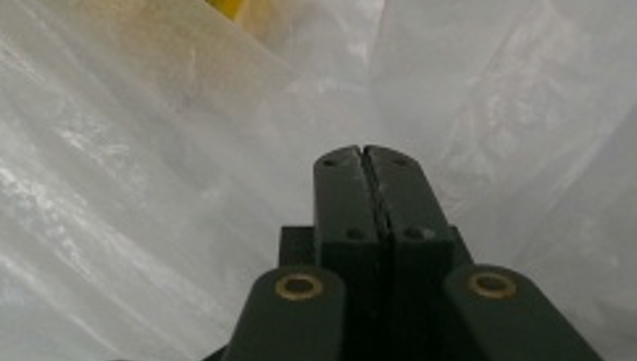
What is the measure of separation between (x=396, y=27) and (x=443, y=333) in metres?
0.090

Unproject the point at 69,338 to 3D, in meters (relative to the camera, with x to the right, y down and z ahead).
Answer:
(-0.061, 0.039, 0.140)

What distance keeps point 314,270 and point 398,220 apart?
14 millimetres

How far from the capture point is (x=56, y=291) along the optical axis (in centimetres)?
14.1

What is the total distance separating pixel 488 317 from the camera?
67 mm

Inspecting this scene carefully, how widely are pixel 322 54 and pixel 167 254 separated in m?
0.064

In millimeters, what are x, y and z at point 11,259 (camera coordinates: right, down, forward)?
(-78, 20, 145)

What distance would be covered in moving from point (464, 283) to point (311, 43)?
0.092 metres

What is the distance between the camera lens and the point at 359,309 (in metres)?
0.080

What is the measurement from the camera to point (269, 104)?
0.146 metres

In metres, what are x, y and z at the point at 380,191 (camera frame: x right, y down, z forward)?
(0.010, 0.002, 0.093)

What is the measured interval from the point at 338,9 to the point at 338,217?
0.262ft

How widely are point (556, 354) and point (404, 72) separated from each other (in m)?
0.088

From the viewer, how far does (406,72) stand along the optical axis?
13.8 cm

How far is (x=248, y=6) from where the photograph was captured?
0.156m

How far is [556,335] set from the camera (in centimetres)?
6.5

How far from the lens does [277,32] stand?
152 millimetres

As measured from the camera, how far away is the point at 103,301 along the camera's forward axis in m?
0.138
